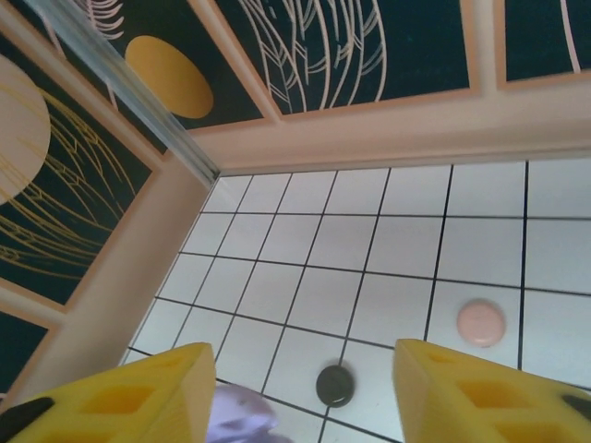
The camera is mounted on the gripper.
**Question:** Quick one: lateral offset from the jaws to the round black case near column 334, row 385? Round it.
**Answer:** right: 0.05 meters

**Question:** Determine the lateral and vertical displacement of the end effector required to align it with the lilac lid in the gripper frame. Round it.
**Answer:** left: 0.02 meters, down: 0.05 meters

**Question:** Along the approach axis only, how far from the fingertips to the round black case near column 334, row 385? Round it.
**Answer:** 0.24 meters

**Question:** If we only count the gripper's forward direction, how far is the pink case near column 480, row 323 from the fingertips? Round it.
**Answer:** 0.26 meters

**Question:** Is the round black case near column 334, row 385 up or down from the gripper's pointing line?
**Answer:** down

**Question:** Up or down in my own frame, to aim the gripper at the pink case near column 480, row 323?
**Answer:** down

